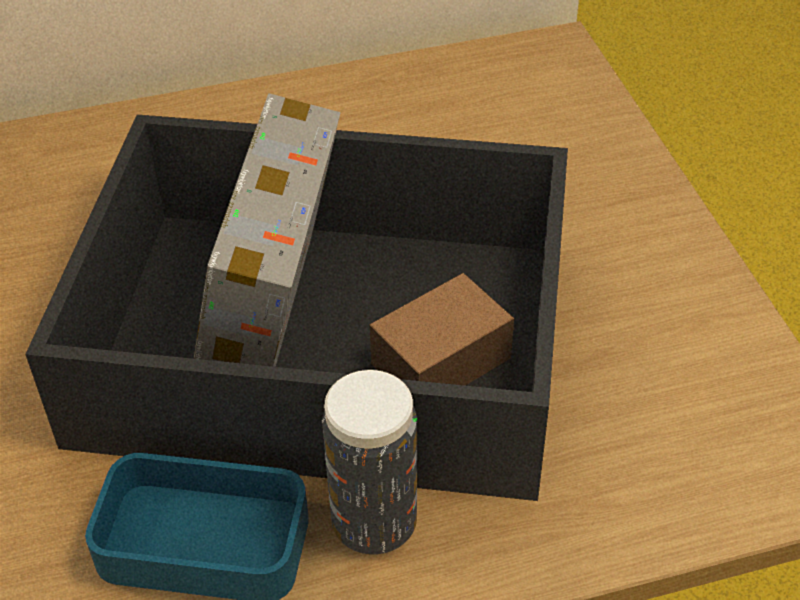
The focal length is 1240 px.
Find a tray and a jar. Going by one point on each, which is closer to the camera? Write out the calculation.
Tray: at (199, 527), depth ≈ 97.6 cm
Jar: at (371, 461), depth ≈ 86.7 cm
Comparison: 86.7 < 97.6
Closer: jar
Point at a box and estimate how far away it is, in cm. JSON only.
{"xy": [443, 336], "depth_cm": 104.2}
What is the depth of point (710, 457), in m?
1.020
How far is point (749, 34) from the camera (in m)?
3.014
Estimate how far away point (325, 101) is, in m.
1.360
